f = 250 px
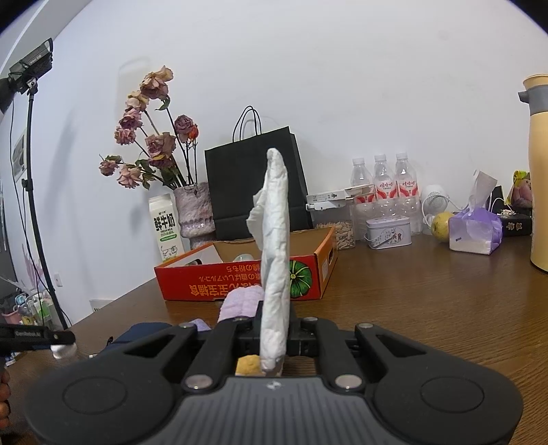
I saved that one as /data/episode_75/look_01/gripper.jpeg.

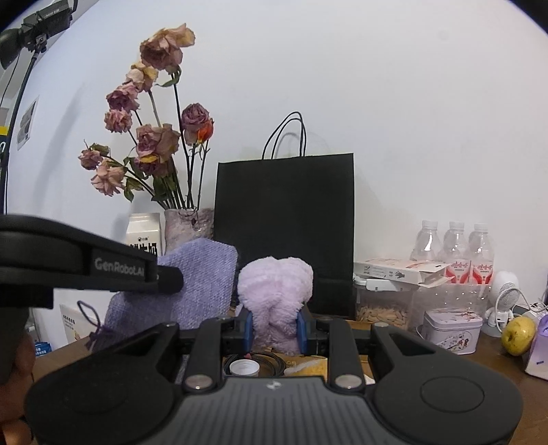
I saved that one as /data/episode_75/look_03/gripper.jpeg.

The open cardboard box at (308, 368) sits 8 inches from the camera.
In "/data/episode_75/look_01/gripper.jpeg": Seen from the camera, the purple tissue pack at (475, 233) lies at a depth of 15 inches.
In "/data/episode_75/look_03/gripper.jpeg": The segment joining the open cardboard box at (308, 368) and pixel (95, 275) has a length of 8 inches.
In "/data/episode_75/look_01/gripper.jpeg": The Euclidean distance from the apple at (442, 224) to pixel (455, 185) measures 9 inches.
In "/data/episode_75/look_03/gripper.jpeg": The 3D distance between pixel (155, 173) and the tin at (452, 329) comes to 22 inches.
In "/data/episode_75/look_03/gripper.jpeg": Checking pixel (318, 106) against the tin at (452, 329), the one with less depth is the tin at (452, 329).
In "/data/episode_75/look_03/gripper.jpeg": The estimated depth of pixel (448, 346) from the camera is 13 inches.
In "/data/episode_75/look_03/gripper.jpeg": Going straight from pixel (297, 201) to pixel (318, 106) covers 10 inches.
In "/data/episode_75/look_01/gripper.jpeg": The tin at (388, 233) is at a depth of 21 inches.
